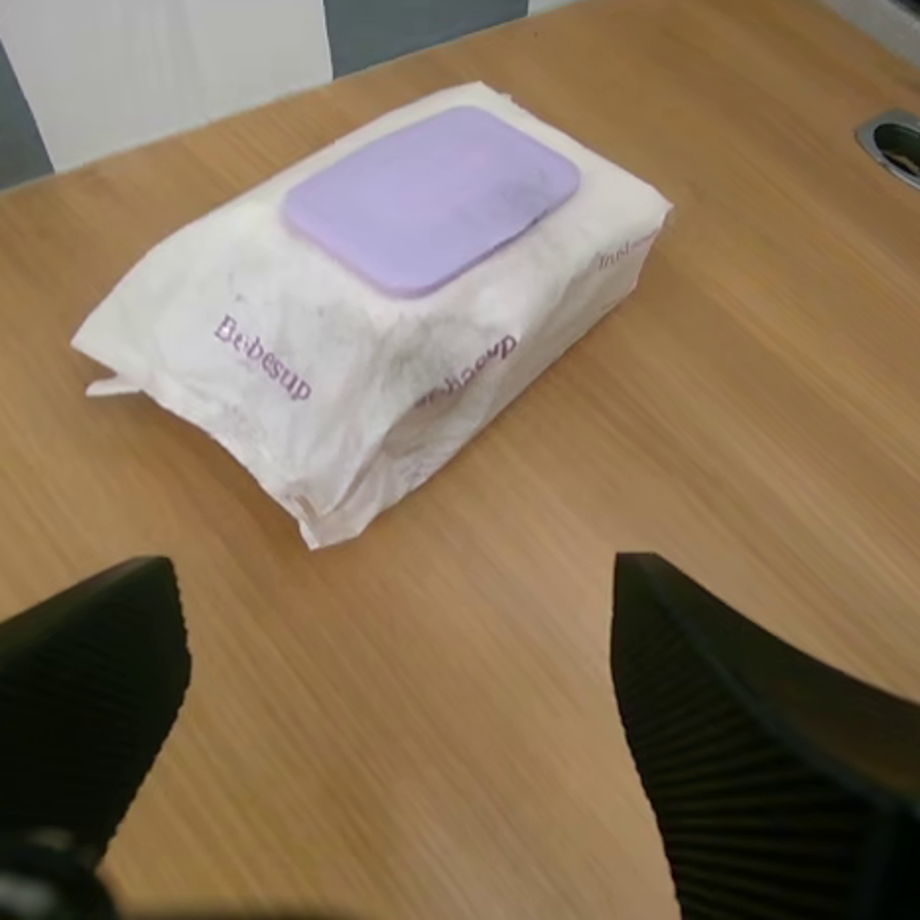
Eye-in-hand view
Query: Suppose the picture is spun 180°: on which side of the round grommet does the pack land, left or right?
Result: right
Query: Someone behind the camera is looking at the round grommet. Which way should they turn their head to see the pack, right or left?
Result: left
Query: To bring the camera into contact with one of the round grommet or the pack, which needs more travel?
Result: the round grommet
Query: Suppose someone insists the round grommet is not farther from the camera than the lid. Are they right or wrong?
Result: wrong
